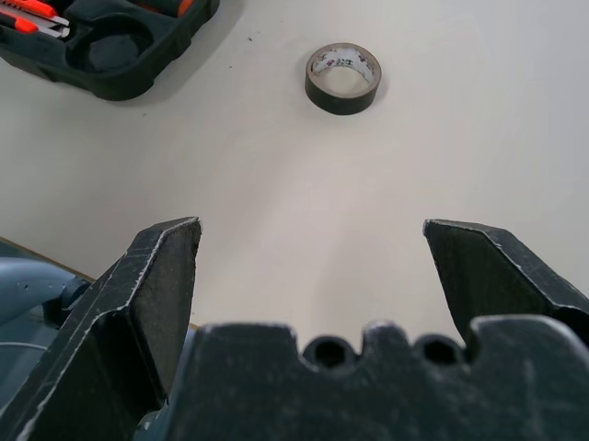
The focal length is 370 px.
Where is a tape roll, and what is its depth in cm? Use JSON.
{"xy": [351, 55], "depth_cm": 26.1}
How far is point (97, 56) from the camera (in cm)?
24.6
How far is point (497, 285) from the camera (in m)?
0.07
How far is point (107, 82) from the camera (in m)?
0.23
